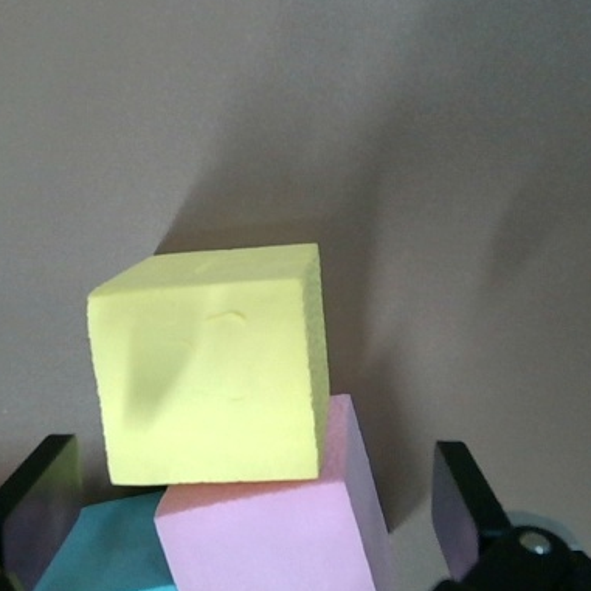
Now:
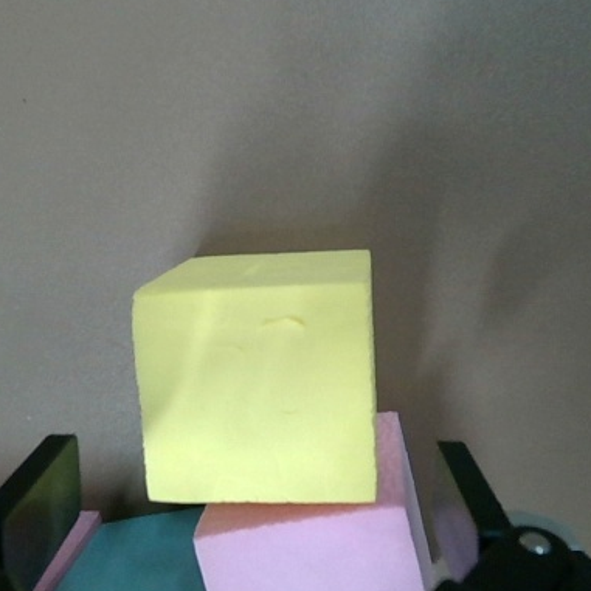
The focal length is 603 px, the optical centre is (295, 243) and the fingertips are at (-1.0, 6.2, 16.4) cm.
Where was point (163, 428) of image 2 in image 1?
[122, 417]
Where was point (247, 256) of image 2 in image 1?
[202, 253]
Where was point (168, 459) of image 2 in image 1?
[127, 446]
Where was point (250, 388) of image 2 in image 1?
[199, 378]
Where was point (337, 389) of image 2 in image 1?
[279, 376]
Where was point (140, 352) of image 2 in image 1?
[96, 348]
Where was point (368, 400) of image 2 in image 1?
[307, 386]
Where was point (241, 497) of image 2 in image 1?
[195, 478]
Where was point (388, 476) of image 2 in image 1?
[333, 455]
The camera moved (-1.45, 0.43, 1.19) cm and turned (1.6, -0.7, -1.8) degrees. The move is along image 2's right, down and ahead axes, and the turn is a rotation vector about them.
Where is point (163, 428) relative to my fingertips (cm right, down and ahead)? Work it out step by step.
In image 1: (122, 417)
Lens distortion: small
Without the rotation = (122, 417) rotated by (-1.6, 0.7, 1.8) degrees = (123, 429)
Disparity in x = 123 - 163 = -40 px
Pixels from centre = 123 - 295 = -172 px
Depth = (focal length × move right - pixels from centre × move ahead) / disparity = (603 × (-1.45) - (-172) × 1.19) / (-40) = (-874.35 - (-204.68)) / (-40) = -669.67 / (-40) = 16.7 cm
Right of the camera = (x - centre x) × depth / focal length = (163 - 295) × 16.7 / 603 = -3.7 cm
Down from the camera = (y - centre y) × depth / focal length = (428 - 243) × 16.7 / 603 = 5.1 cm
From the fingertips = (right, down, depth) - fingertips = (-3.7, 5.1, 16.7) - (-1.0, 6.2, 16.4) = (-2.7, -1.1, 0.3) cm
Would closing now pinch that exact spot? maybe
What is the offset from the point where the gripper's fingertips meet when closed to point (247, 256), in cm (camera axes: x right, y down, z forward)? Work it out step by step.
In image 1: (202, 253)
Lens distortion: small
Without the rotation = (202, 253) rotated by (-1.6, 0.7, 1.8) degrees = (209, 267)
Disparity in x = 209 - 247 = -38 px
Pixels from centre = 209 - 295 = -86 px
Depth = (focal length × move right - pixels from centre × move ahead) / disparity = (603 × (-1.45) - (-86) × 1.19) / (-38) = (-874.35 - (-102.34)) / (-38) = -772.01 / (-38) = 20.3 cm
Right of the camera = (x - centre x) × depth / focal length = (247 - 295) × 20.3 / 603 = -1.6 cm
Down from the camera = (y - centre y) × depth / focal length = (256 - 243) × 20.3 / 603 = 0.4 cm
From the fingertips = (right, down, depth) - fingertips = (-1.6, 0.4, 20.3) - (-1.0, 6.2, 16.4) = (-0.6, -5.8, 3.9) cm
Would closing now pinch that exact spot? no
